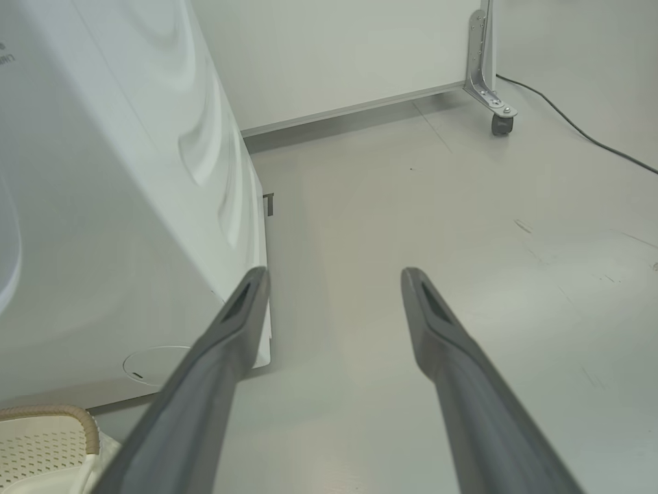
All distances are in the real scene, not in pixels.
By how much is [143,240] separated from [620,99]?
1.09 metres

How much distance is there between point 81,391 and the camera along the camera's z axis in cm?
39.9

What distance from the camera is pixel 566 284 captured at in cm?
50.4

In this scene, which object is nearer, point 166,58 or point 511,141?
point 166,58

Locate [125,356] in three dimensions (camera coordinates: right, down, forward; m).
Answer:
(-0.233, 0.125, 0.370)

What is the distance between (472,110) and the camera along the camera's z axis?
0.91 metres

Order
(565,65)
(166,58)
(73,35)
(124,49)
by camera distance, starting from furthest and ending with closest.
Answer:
(565,65)
(166,58)
(124,49)
(73,35)

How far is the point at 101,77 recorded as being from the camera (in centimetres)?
22.2

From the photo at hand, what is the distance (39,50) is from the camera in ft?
0.58

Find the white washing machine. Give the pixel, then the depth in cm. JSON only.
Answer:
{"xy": [88, 206], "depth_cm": 24.1}

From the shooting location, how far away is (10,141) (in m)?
0.20

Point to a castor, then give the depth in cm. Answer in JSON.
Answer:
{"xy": [501, 123], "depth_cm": 77.6}

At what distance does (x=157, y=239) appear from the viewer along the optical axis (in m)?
0.27

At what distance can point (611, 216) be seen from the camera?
583 millimetres

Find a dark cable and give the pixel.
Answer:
(638, 162)

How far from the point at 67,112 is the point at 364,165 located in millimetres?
664

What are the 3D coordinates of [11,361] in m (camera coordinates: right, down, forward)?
(-0.340, 0.121, 0.336)

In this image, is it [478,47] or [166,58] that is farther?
[478,47]

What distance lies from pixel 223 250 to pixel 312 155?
21.91 inches

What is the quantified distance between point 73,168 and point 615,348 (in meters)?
0.60
